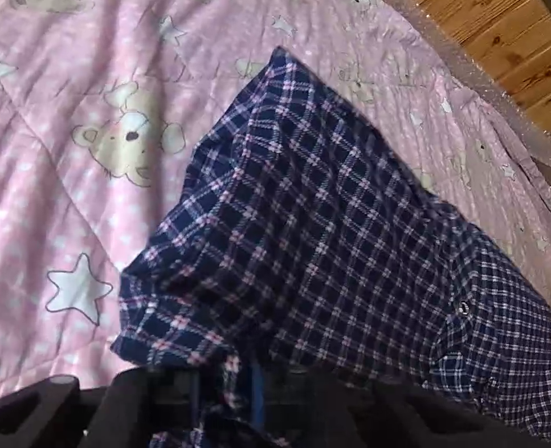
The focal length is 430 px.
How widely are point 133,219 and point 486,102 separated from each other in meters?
0.611

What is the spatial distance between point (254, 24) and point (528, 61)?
47.7 centimetres

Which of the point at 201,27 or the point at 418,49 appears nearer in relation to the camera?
the point at 201,27

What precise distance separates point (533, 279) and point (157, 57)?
0.506m

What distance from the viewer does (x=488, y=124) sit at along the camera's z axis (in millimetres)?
585

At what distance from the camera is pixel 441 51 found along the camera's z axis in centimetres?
54.2

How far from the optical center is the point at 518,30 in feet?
1.651

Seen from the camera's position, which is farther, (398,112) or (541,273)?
(541,273)

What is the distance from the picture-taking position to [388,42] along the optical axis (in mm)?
482

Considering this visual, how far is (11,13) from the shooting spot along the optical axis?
182mm

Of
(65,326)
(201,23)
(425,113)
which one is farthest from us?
(425,113)

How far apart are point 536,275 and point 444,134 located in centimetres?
23.3

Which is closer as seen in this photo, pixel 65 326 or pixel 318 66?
pixel 65 326

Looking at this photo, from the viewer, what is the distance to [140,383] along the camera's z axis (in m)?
0.090

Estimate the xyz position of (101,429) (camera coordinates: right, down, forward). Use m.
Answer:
(-0.031, 0.037, 0.067)

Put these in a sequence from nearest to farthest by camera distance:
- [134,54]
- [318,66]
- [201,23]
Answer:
[134,54] → [201,23] → [318,66]

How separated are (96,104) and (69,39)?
0.049 metres

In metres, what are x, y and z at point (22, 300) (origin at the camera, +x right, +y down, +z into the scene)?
(-0.094, 0.028, 0.138)

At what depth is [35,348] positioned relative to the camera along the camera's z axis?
0.134 metres

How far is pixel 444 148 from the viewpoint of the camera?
45.0cm

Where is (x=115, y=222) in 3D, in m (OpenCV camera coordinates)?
(-0.068, -0.001, 0.175)

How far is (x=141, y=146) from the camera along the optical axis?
0.196m

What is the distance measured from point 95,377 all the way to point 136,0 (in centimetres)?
22.9
